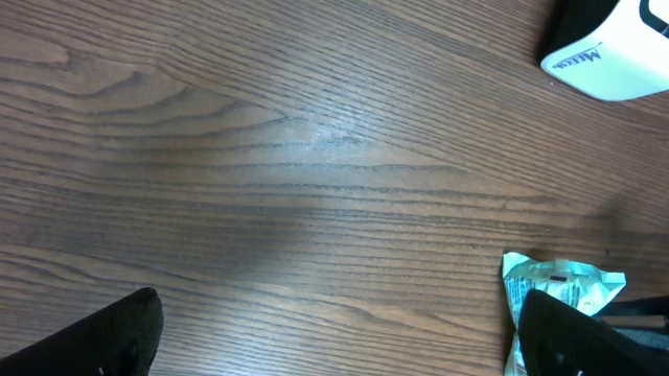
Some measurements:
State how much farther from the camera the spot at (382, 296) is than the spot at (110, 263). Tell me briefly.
Roughly 4.9 cm farther from the camera.
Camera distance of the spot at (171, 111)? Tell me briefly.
Roughly 21.6 cm from the viewpoint.
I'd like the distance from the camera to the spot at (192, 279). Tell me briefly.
Maybe 23.2 cm.
